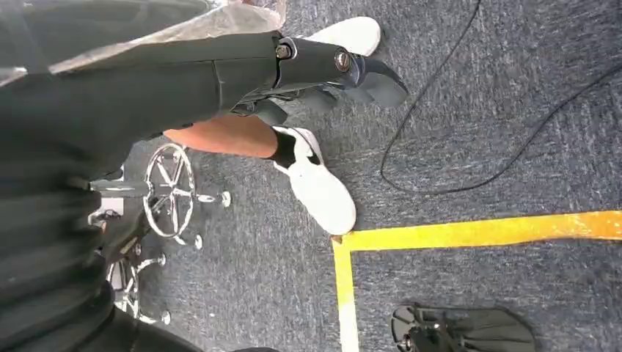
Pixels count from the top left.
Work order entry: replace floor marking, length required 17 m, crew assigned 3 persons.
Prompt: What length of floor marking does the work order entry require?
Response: 17 m

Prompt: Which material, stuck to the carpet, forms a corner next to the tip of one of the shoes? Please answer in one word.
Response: Tape

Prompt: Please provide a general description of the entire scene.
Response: The view looks down on a dark grey carpet, with black robotic parts in the foreground and a person's white shoes beside them. Yellow tape forms a corner on the floor, and a black cable lies in a loose curve nearby. Shiny metal stool or chair bases with ring-shaped parts stand at the left.

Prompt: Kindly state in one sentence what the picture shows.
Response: The picture shows black robotic parts above a grey carpeted floor, where a person in white shoes stands near a corner of yellow tape.

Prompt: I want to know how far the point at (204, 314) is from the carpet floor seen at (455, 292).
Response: 83.0cm

